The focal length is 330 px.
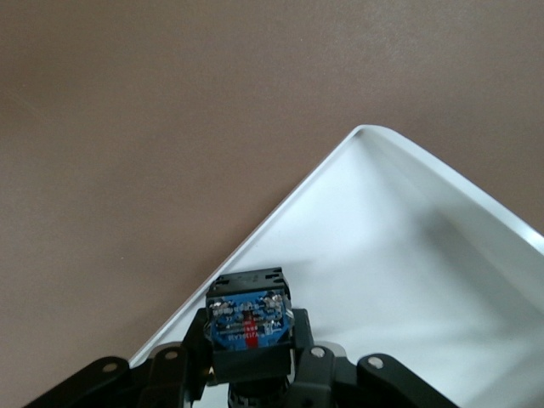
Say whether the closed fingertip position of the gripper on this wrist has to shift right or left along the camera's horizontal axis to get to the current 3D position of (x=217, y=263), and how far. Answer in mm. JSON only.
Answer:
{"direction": "left", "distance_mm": 32}

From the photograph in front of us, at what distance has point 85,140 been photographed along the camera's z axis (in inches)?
9.21

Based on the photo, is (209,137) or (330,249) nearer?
(330,249)

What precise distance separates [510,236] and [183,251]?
0.680 feet

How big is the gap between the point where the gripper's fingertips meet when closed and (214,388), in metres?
0.043

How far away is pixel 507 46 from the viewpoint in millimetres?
219

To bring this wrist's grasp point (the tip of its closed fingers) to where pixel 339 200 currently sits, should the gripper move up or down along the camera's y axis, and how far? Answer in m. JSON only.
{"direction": "up", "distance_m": 0.063}

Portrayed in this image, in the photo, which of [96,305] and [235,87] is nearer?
[235,87]

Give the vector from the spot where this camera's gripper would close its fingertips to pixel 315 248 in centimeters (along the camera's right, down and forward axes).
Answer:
(3.5, -3.5, 2.3)

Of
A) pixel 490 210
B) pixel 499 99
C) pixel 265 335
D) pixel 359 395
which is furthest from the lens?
pixel 499 99

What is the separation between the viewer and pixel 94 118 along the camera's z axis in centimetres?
23.1

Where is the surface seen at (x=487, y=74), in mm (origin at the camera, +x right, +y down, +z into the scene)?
(146, -89, 222)

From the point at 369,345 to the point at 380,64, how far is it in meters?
0.185

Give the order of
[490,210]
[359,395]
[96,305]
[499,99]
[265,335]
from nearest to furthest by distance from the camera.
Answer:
[359,395]
[265,335]
[490,210]
[499,99]
[96,305]

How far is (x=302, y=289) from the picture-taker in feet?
0.620

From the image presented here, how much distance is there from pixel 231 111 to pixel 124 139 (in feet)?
0.260

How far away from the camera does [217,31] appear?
22.1 centimetres

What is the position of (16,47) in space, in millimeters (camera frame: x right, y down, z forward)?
(-177, -109, 225)

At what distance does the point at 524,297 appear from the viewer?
189 millimetres

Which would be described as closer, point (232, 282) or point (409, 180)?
point (232, 282)

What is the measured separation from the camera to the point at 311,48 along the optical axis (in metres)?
0.221

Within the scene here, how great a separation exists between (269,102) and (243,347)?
0.163m

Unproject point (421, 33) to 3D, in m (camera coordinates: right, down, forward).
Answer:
(0.099, -0.115, 0.219)

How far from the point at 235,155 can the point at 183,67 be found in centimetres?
6.9

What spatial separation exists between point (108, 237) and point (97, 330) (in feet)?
0.254

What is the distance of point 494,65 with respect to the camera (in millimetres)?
221

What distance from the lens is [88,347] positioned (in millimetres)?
261
